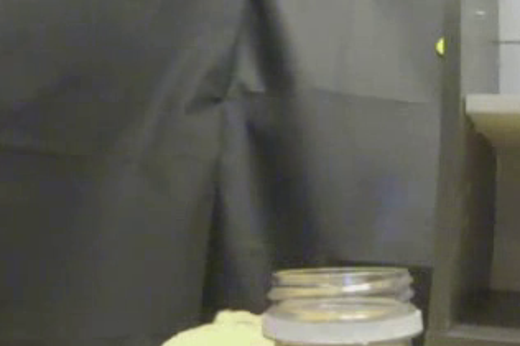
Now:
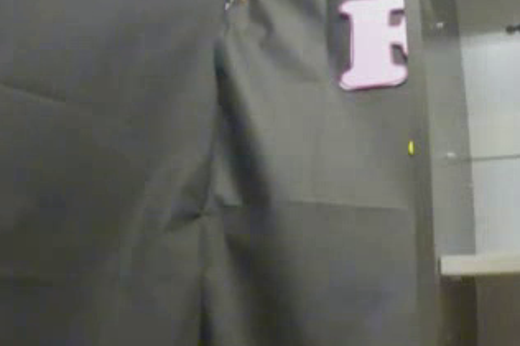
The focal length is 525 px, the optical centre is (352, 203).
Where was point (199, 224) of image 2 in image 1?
[220, 109]
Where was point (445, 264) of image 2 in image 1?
[469, 104]
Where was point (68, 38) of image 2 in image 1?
out of view
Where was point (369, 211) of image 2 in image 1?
[393, 103]
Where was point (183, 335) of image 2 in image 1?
[195, 221]
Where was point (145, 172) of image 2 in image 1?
[171, 58]
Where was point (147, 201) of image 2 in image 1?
[170, 86]
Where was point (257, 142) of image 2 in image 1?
[285, 35]
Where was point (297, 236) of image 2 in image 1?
[318, 127]
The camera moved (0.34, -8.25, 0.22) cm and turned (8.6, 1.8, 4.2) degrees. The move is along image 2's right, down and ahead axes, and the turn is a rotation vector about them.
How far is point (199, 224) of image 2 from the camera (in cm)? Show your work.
Match in image 1: (220, 109)
Lens distortion: too large to triangulate
Depth ≈ 107.2 cm
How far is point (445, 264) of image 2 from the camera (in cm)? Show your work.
Match in image 1: (469, 104)
Lens distortion: too large to triangulate
Depth ≈ 39.4 cm
